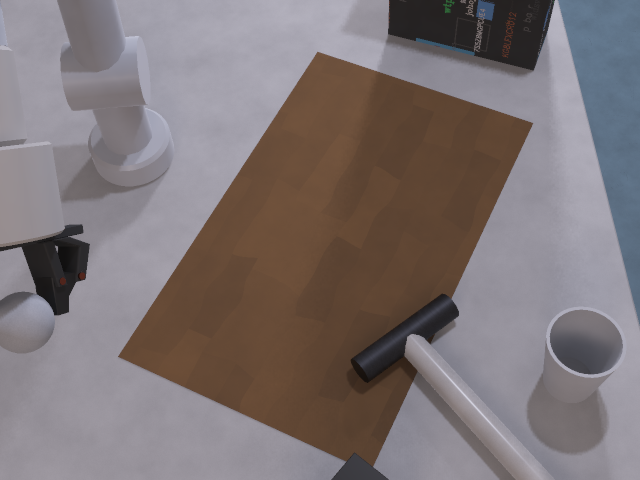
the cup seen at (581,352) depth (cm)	84
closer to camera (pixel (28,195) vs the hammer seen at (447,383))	pixel (28,195)
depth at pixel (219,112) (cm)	104
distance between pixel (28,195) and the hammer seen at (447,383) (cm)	44
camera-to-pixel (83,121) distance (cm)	104
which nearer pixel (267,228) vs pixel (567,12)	pixel (267,228)
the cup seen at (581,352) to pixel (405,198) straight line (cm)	24
